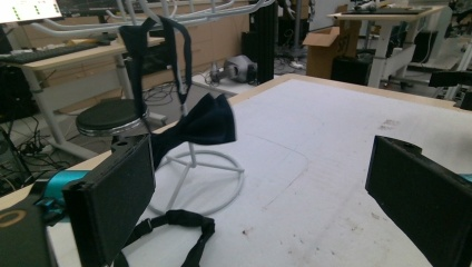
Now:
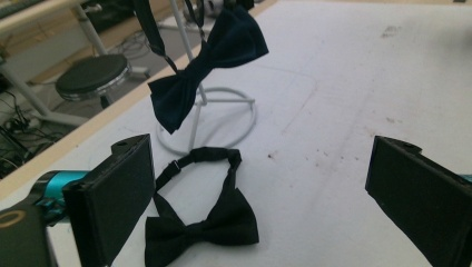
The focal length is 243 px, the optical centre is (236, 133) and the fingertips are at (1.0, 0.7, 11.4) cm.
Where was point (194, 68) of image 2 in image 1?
[166, 136]
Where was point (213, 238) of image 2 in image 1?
out of view
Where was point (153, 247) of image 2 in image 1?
out of view
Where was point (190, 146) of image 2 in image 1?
[169, 206]
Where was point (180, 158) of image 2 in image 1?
[155, 217]
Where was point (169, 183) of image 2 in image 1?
[137, 241]
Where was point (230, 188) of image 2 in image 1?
[194, 261]
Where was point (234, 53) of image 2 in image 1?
[205, 133]
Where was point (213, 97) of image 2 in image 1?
[203, 160]
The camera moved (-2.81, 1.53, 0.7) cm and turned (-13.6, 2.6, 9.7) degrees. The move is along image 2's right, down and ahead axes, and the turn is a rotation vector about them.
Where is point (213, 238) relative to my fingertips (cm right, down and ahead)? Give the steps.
In image 1: out of view, so can't triangulate
Depth ≈ 20.0 cm
Right of the camera ≈ -1.9 cm
Down from the camera ≈ 8.8 cm
From the fingertips = (right, down, depth) − fingertips = (-1.9, 8.8, 20.0) − (1.0, 0.7, 11.4) = (-2.9, 8.1, 8.6) cm
Between the fingers? no
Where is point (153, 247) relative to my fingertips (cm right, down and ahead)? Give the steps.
In image 1: out of view, so can't triangulate
Depth ≈ 20.4 cm
Right of the camera ≈ -7.1 cm
Down from the camera ≈ 9.7 cm
From the fingertips = (right, down, depth) − fingertips = (-7.1, 9.7, 20.4) − (1.0, 0.7, 11.4) = (-8.1, 9.0, 9.0) cm
Between the fingers? no
